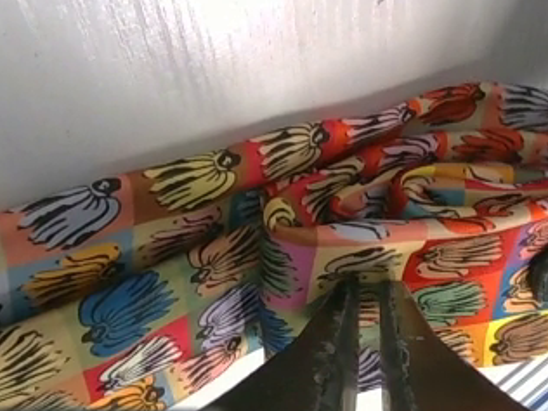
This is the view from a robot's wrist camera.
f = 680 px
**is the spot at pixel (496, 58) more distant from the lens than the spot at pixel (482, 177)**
Yes.

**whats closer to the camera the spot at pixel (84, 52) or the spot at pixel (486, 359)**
spot at pixel (84, 52)

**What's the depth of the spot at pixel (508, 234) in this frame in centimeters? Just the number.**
13.5

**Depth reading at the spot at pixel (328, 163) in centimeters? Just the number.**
14.4

